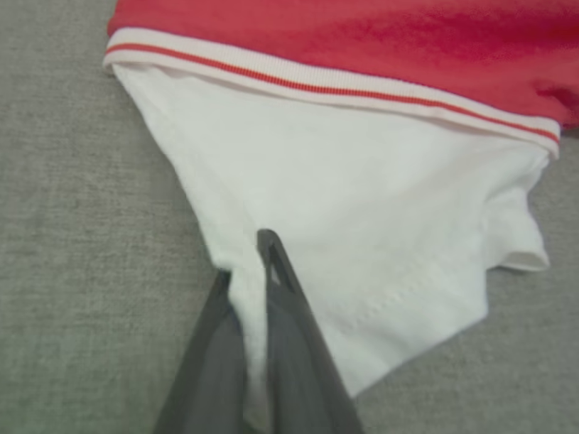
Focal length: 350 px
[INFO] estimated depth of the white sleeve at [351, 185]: 0.11 meters
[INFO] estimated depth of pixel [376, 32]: 0.15 meters
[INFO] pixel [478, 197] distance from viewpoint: 0.11 meters
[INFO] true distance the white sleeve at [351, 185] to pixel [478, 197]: 0.04 meters
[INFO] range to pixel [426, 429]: 0.08 meters
